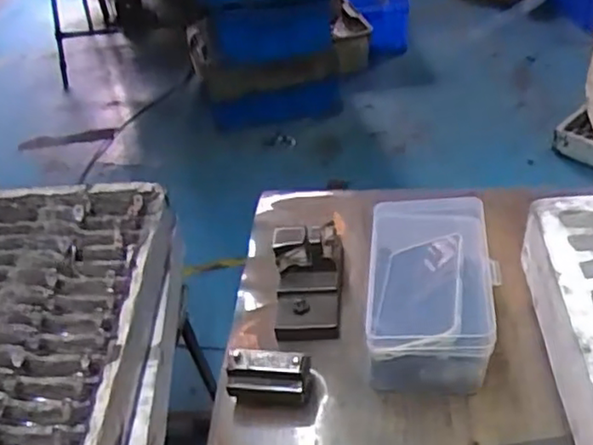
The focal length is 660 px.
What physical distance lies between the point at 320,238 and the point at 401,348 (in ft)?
0.496

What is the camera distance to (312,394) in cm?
61.1

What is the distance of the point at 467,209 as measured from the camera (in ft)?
2.221

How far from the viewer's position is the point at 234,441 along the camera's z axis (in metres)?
0.592

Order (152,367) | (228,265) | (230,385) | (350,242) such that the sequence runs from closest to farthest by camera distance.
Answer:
(230,385) < (350,242) < (152,367) < (228,265)

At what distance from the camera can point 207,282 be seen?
185.4 centimetres

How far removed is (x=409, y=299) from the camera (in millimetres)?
687

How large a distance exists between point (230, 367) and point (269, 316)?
10.6cm

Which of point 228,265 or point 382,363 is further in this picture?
point 228,265

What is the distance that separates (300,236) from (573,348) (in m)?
0.274

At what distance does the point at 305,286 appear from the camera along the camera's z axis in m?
0.677

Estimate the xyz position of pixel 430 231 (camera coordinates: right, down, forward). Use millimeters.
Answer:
(141, 10, 689)

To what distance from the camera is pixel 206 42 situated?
217.5 cm

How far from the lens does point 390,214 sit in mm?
690

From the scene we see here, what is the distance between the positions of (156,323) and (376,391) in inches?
18.63

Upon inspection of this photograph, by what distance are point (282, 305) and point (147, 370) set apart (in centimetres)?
33.3

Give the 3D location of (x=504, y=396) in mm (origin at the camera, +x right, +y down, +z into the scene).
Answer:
(189, 158, 594)

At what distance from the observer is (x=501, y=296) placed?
2.154ft

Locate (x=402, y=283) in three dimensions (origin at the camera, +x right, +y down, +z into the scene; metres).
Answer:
(0.112, 0.065, 0.692)

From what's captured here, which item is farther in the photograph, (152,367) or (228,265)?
(228,265)

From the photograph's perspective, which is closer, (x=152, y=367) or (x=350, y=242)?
(x=350, y=242)

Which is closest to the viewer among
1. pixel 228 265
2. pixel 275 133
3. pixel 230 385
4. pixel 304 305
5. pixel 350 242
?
pixel 230 385

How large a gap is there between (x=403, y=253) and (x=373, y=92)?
202.6 centimetres
